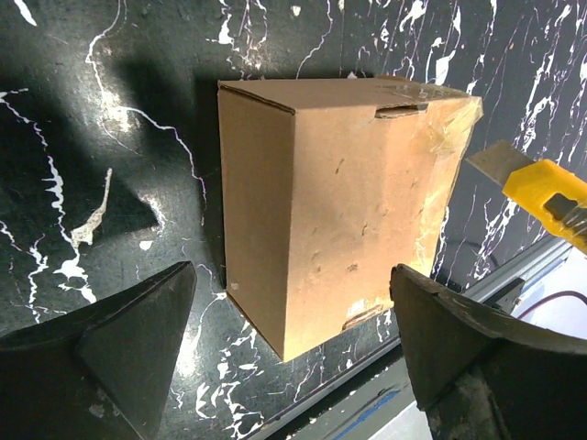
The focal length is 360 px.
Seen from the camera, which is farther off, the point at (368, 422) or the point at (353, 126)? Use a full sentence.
Comparing the point at (353, 126) and the point at (368, 422), the more distant object is the point at (368, 422).
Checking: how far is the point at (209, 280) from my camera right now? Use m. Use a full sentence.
The depth at the point at (209, 280) is 0.195 meters.
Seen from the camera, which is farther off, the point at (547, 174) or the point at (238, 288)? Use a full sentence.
In terms of distance to the camera, between the point at (547, 174) and the point at (238, 288) the larger belongs to the point at (238, 288).
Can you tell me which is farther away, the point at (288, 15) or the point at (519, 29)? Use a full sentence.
For the point at (288, 15) versus the point at (519, 29), the deeper object is the point at (519, 29).
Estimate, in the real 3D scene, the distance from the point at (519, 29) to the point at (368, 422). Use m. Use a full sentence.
The real-world distance between the point at (519, 29) and the point at (368, 422) is approximately 0.412 meters.
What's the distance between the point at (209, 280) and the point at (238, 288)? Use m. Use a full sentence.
The 3D distance between the point at (209, 280) and the point at (238, 288) comes to 0.021 meters.
